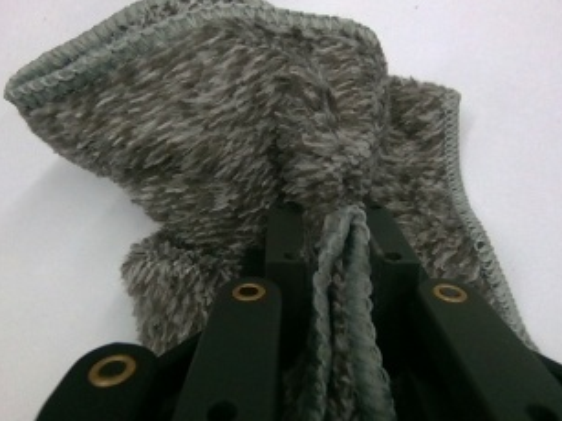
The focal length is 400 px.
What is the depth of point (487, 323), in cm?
6.3
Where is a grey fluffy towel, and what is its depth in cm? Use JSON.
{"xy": [222, 99], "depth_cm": 9.1}
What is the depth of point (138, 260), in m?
0.103
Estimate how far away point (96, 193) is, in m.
0.147
